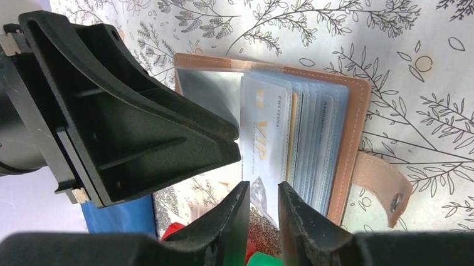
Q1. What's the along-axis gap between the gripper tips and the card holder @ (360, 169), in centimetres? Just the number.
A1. 1.4

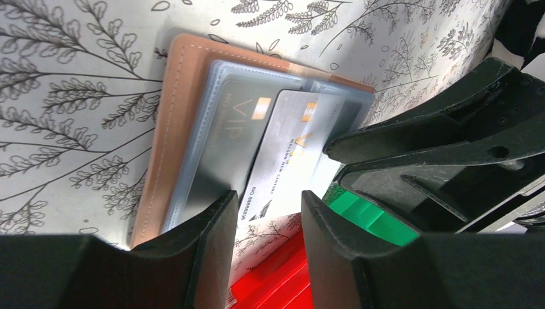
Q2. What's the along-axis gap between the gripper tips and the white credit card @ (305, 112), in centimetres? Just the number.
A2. 3.2

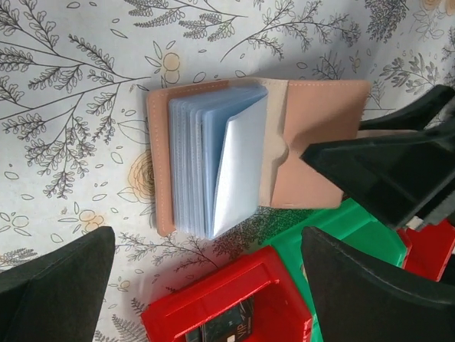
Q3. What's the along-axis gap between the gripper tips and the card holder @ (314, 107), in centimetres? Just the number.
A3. 9.9

